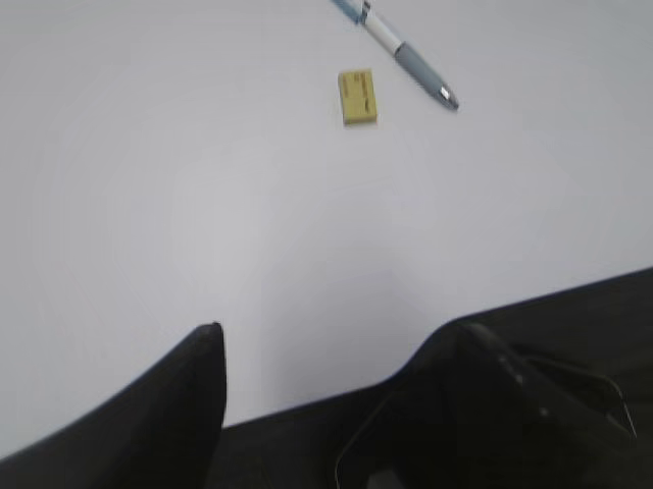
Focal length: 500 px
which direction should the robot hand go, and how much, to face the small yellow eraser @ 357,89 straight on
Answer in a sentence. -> Shift 1.6 centimetres right and 3.9 centimetres up.
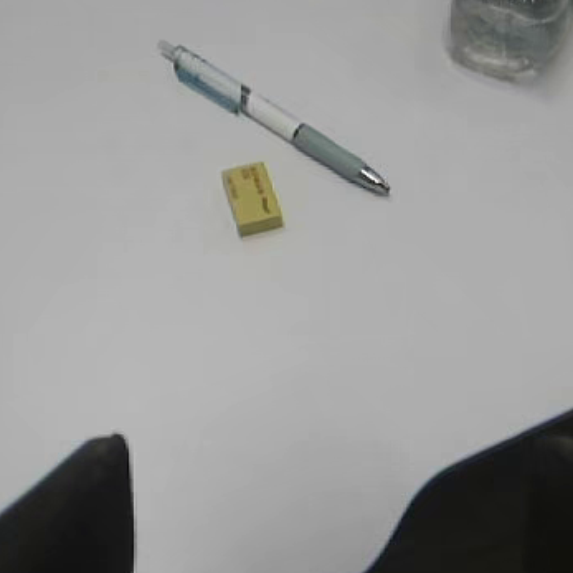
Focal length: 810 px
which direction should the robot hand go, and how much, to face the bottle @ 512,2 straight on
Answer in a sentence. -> Shift 9.4 centimetres right and 5.5 centimetres up.
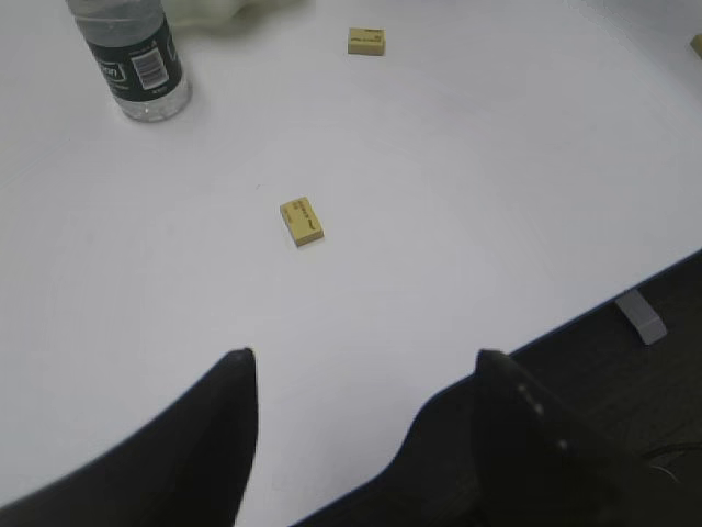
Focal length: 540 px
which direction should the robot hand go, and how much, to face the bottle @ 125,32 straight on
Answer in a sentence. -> Shift 15.8 centimetres left and 7.4 centimetres up.
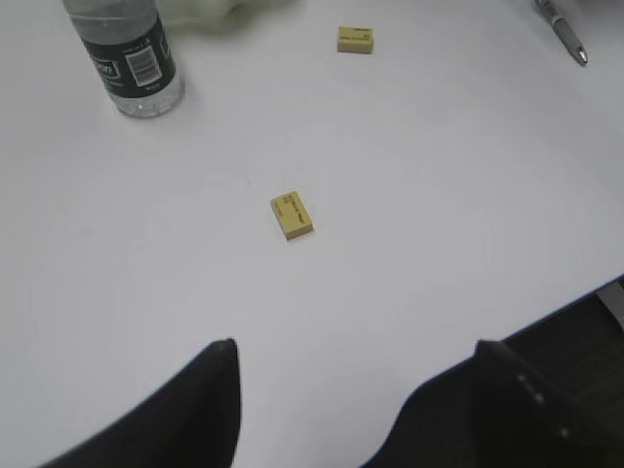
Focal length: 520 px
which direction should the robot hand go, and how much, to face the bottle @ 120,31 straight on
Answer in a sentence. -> Shift 15.9 centimetres left and 7.4 centimetres up.
